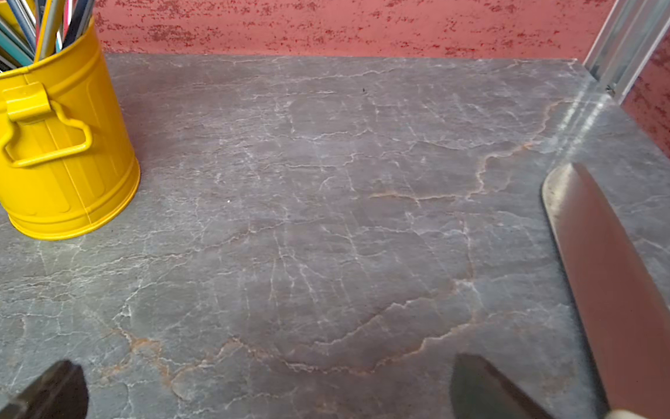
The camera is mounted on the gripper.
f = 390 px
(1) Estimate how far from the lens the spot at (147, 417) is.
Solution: 188mm.
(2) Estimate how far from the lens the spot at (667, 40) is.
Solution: 379mm.
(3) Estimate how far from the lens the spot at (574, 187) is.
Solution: 316mm.
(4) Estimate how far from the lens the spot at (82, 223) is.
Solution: 240mm.
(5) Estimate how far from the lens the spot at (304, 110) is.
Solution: 357mm.
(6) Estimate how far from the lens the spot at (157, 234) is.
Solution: 254mm.
